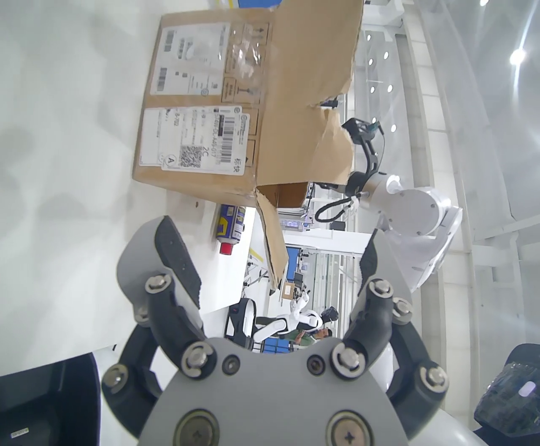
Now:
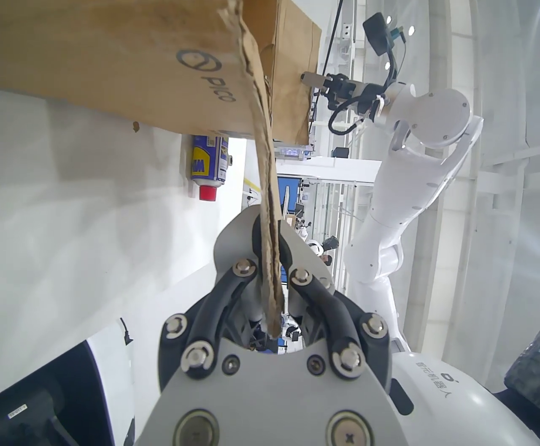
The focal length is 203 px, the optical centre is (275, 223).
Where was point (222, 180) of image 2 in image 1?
[237, 239]
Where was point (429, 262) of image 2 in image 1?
[438, 341]
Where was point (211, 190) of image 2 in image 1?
[229, 246]
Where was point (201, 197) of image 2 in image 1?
[220, 251]
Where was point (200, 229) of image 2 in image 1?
[215, 277]
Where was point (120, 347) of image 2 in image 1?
hidden
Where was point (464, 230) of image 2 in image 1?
[469, 304]
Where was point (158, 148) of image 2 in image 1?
[202, 216]
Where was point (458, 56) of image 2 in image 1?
[436, 147]
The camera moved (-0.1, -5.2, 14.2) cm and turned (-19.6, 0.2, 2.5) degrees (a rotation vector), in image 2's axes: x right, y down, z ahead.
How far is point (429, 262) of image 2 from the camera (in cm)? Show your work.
In image 1: (438, 341)
Lens distortion: too large to triangulate
Depth by eye ≈ 490.2 cm
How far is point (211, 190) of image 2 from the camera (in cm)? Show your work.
In image 1: (229, 246)
Lens distortion: small
Without the rotation = (229, 246) rotated by (19.6, -0.2, -2.5) degrees = (227, 178)
Disparity in x = 227 − 211 = 16 px
Pixels from centre = 227 − 275 = -48 px
Depth = (focal length × move right − pixels from centre × move ahead) ÷ disparity = (203 × (-0.1) − (-48) × 14.2) ÷ 16 = (-20.3 − (-681.6)) ÷ 16 = 661.3 ÷ 16 = 41.3 cm
